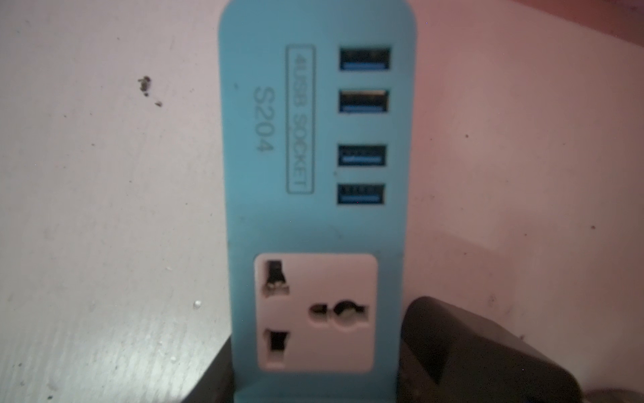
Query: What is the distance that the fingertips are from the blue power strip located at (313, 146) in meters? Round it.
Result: 0.07
